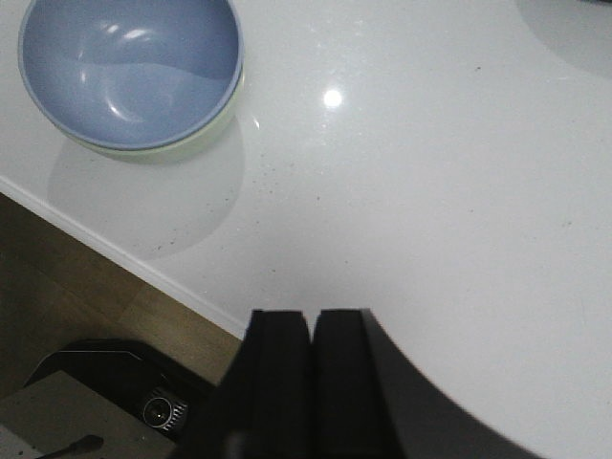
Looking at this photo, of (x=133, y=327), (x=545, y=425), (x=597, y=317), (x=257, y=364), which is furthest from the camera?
(x=133, y=327)

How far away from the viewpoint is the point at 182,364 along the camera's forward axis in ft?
3.439

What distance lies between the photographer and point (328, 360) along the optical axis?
3.73 inches

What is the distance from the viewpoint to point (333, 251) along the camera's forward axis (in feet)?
1.071

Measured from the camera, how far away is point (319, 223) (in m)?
0.333

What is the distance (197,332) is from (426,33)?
86.9 centimetres

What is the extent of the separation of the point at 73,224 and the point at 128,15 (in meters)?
0.153

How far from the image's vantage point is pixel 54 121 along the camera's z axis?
0.282 m

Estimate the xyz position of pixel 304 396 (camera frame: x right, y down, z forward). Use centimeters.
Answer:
(0.0, 3.1, 8.3)

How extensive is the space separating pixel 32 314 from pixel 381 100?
1.037 metres

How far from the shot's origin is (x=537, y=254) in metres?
0.327

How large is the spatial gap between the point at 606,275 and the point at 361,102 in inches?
8.27

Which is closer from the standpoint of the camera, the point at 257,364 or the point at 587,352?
the point at 257,364

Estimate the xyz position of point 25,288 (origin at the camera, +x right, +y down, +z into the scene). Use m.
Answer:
(-0.646, 0.163, 1.106)

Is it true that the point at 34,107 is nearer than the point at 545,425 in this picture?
No

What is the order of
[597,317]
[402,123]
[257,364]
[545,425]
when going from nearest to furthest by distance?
[257,364]
[545,425]
[597,317]
[402,123]

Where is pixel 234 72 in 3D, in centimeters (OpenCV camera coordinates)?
(-4.3, -9.2, 29.6)

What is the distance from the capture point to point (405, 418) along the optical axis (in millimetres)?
74

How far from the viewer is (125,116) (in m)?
0.343

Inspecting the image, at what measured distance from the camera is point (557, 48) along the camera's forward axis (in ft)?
1.259

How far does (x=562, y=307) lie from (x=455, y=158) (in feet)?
0.408

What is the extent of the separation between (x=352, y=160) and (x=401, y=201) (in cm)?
4.7
